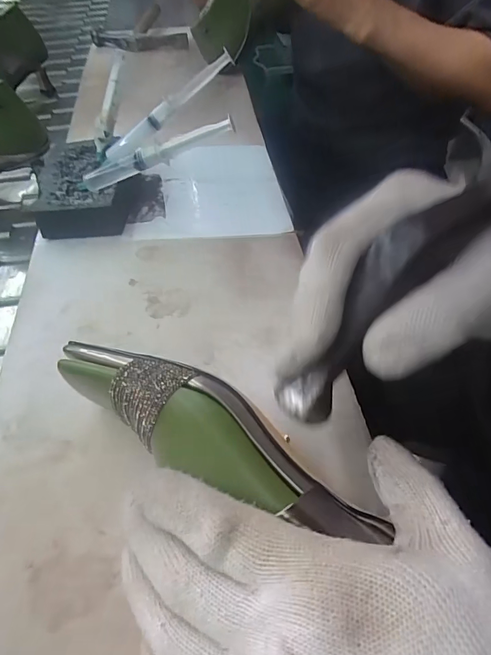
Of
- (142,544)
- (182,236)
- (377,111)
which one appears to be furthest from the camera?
(377,111)

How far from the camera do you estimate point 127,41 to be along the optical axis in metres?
0.71

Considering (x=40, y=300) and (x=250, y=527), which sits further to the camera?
(x=40, y=300)

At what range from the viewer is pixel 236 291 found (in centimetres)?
34.0

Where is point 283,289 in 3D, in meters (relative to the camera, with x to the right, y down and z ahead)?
(0.032, -0.032, 0.337)

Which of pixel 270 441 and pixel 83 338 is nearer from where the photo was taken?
pixel 270 441

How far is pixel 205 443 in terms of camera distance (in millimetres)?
185

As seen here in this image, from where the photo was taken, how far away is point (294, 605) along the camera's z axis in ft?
0.44

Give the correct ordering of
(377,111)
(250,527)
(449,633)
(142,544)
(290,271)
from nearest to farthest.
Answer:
1. (449,633)
2. (250,527)
3. (142,544)
4. (290,271)
5. (377,111)

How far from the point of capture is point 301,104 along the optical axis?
0.79 metres

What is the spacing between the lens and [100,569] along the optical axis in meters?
0.21

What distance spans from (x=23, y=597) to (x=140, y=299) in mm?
211

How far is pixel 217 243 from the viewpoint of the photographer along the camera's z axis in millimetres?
381

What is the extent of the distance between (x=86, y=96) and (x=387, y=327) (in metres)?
0.66

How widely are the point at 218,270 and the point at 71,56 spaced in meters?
0.83

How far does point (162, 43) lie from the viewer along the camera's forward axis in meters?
0.71

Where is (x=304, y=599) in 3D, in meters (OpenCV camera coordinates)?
(0.020, 0.091, 0.135)

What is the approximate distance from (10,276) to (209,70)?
0.29 metres

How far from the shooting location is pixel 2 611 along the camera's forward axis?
20.2 cm

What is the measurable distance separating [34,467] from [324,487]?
0.591 feet

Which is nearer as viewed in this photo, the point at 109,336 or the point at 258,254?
the point at 109,336

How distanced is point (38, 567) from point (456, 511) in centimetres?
21.1

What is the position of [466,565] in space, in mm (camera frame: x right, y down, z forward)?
(78, 85, 142)
